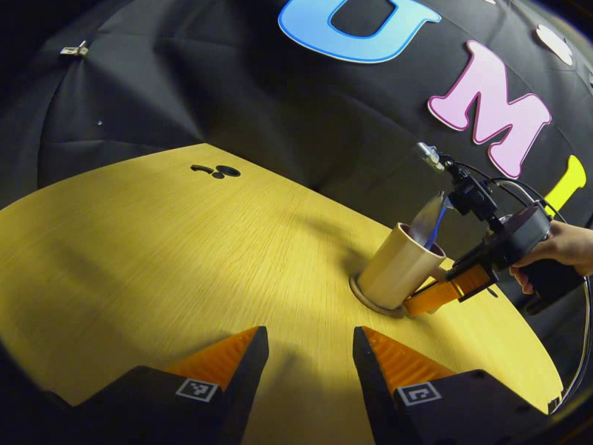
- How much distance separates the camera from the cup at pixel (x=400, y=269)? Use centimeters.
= 24.8
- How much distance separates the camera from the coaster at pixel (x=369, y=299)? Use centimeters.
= 26.7
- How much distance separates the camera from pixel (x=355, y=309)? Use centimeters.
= 24.8
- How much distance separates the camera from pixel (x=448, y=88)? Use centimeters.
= 34.8
